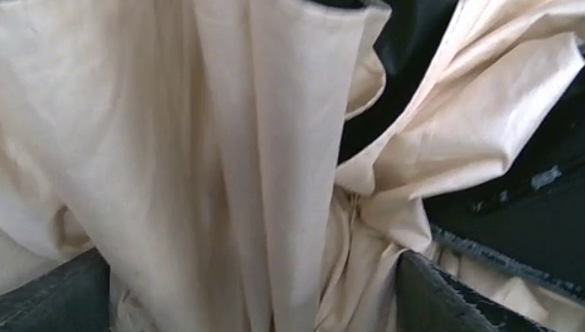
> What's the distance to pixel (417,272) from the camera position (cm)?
roughly 13.0 centimetres
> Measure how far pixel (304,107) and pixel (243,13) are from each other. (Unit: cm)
roughly 1.9 centimetres
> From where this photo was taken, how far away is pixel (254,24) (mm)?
roughly 92 millimetres
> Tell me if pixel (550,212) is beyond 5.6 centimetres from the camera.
yes
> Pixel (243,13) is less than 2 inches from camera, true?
no
